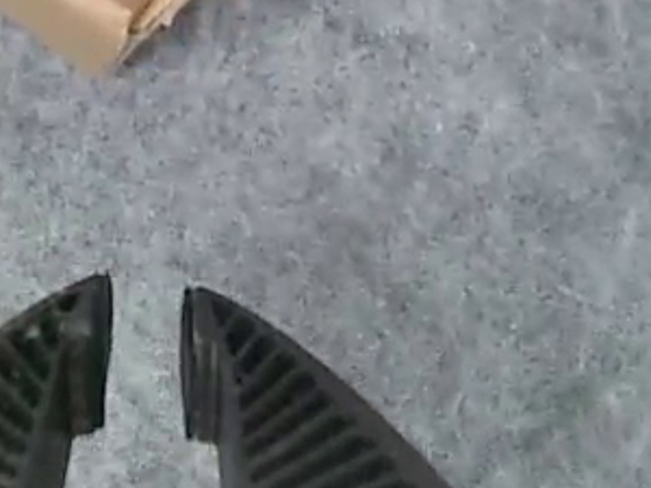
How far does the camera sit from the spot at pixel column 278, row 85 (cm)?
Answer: 20
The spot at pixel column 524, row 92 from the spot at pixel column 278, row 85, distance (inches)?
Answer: 2
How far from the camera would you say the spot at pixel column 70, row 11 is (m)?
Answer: 0.14
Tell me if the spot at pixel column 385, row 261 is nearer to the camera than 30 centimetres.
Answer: Yes
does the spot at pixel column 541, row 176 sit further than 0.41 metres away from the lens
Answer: No
